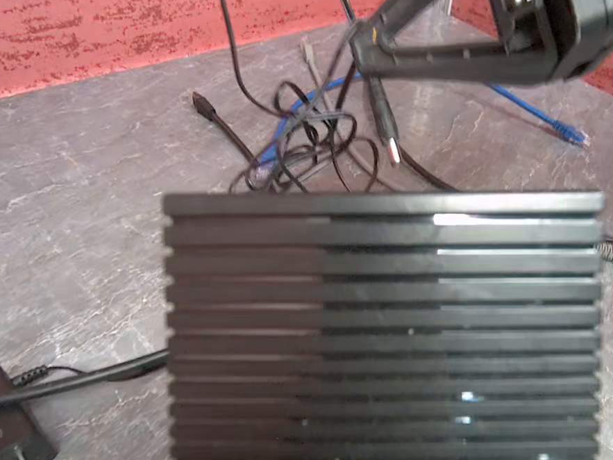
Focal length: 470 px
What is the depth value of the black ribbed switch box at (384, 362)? It's about 2.6 in away.
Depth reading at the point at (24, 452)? The point at (24, 452) sits about 9.2 in away.
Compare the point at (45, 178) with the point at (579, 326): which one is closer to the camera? Should be the point at (579, 326).
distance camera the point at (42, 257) 14.0 in, roughly.
